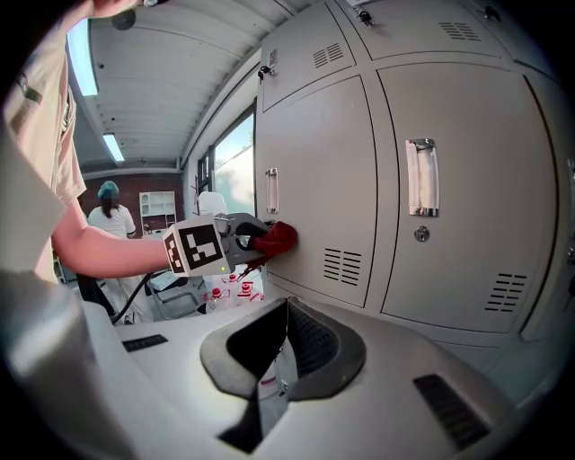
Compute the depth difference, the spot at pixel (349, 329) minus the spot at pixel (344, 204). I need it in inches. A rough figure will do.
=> -6
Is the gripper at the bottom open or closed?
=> The gripper in the foreground looks slightly open, with a gap between its jaws.
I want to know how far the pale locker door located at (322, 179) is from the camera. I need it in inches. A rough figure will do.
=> 9
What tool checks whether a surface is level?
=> A spirit level
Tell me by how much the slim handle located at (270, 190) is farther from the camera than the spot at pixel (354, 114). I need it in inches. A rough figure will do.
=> 6
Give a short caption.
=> Grippers working beside metal lockers
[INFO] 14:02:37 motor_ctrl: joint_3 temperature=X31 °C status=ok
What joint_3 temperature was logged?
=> X31 °C
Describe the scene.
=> A wrist-mounted or hand-held gripper camera looks at a bank of pale metal lockers with silver handles and vent slots. To the left, an arm reaches in beside a second gripper bearing a black-and-white marker, which is next to something dark red. Further back, a person in a teal head covering stands in a room with a window and ceiling lights.
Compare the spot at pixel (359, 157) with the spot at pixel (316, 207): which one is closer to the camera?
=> spot at pixel (359, 157)
